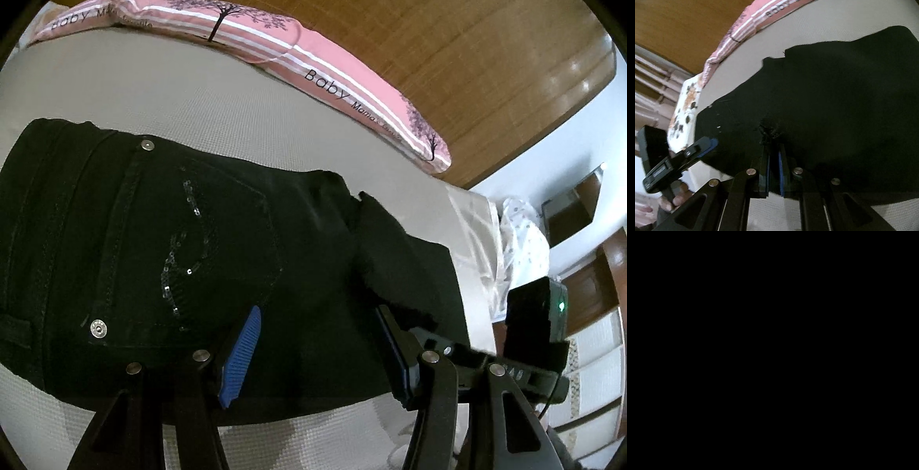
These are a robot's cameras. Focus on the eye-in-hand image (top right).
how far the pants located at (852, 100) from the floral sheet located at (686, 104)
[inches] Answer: 35
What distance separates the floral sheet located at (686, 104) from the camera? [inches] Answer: 26
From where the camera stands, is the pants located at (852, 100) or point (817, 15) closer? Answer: pants located at (852, 100)
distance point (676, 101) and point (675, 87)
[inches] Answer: 5
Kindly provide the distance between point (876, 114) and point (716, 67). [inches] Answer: 29
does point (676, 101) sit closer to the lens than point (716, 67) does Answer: nope
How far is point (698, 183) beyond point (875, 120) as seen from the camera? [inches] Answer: 9
